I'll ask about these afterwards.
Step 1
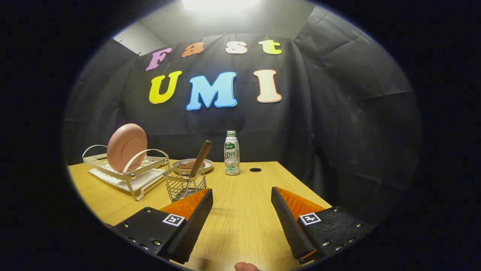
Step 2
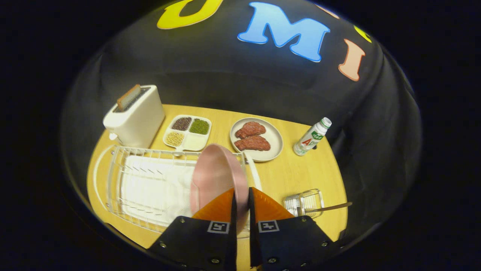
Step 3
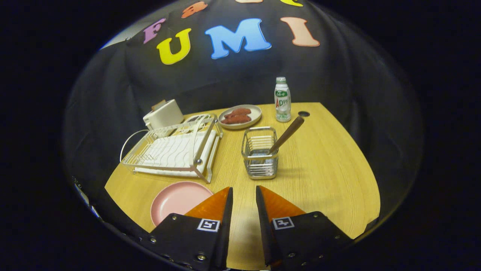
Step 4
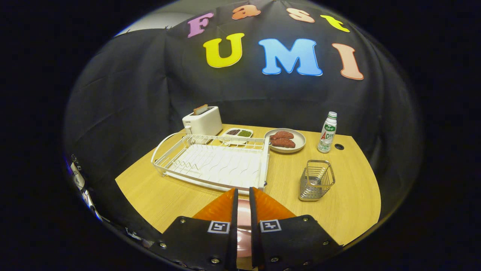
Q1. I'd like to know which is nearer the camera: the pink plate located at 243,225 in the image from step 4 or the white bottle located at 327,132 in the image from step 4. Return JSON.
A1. {"result": "pink plate"}

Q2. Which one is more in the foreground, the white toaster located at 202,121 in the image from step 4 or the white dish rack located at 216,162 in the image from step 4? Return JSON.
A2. {"result": "white dish rack"}

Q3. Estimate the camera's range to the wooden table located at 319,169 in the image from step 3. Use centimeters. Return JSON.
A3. {"result_cm": 24.8}

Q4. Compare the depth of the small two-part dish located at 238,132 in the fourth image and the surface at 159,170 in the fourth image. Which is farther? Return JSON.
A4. {"result": "small two-part dish located at 238,132 in the fourth image"}

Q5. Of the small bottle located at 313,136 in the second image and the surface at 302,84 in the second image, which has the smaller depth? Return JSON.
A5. {"result": "small bottle located at 313,136 in the second image"}

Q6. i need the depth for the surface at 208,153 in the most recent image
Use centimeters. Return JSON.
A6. {"result_cm": 52.0}

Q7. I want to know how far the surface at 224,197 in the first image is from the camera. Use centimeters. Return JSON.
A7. {"result_cm": 26.5}

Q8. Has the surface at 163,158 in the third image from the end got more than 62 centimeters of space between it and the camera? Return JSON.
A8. {"result": false}

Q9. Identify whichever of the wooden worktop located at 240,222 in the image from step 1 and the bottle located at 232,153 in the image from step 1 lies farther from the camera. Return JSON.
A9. {"result": "bottle"}

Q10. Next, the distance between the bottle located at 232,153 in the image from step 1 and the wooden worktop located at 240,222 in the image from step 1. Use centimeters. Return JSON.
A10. {"result_cm": 31.6}

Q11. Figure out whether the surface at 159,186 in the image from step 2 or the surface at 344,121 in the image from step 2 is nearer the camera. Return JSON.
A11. {"result": "surface at 159,186 in the image from step 2"}

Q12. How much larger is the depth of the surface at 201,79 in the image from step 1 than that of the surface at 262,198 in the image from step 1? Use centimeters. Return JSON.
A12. {"result_cm": 48.5}

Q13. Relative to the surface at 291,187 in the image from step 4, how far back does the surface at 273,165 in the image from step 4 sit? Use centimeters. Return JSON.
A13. {"result_cm": 11.2}

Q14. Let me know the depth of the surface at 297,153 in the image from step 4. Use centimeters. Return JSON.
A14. {"result_cm": 48.9}

